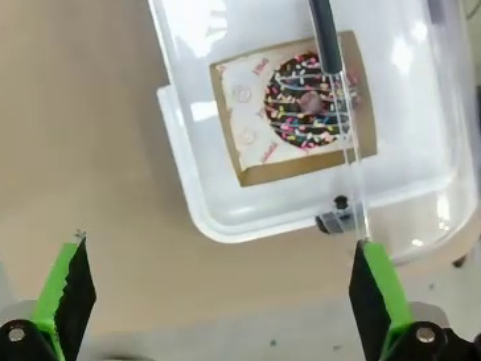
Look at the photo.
the sprinkled donut width, estimated: 0.066 m
